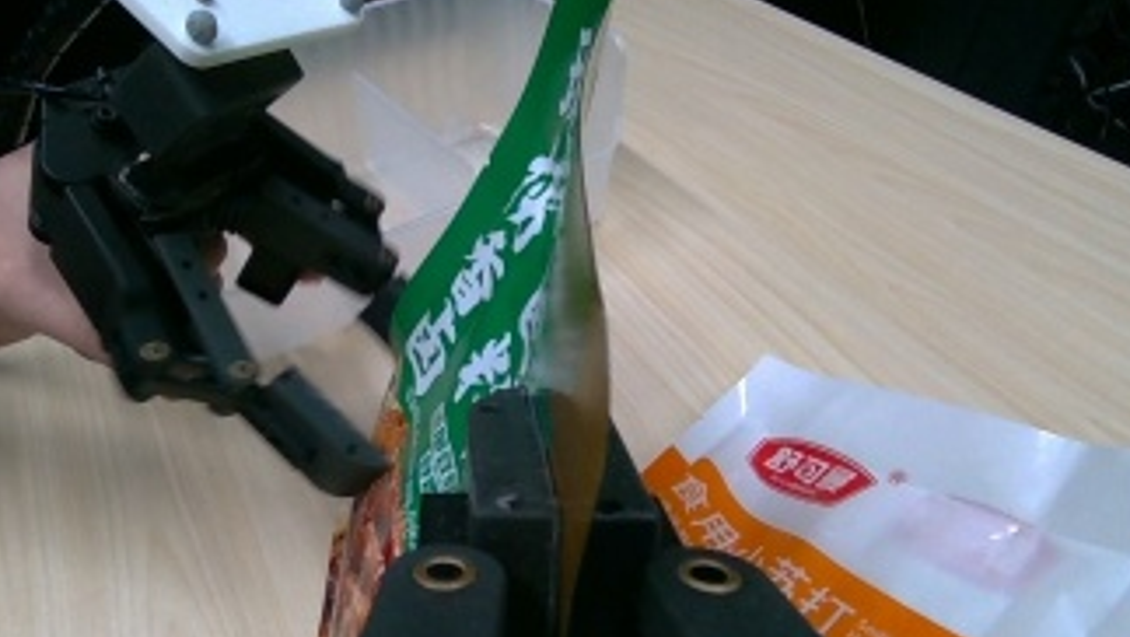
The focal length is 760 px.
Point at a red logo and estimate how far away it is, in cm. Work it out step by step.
Position in the image: (802, 470)
Edges: (753, 449), (857, 490)
Size in pixels = sqrt((857 - 753)**2 + (490 - 449)**2) = 112 px
Physical size ~ 4.0 cm
Distance from the camera = focal length * physical size / size in pixels = 760 * 4.0 / 112 = 27.1 cm
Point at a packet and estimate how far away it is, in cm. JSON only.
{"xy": [970, 540], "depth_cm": 20.5}
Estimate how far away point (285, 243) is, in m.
0.246
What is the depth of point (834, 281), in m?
0.369
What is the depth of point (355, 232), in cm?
24.9
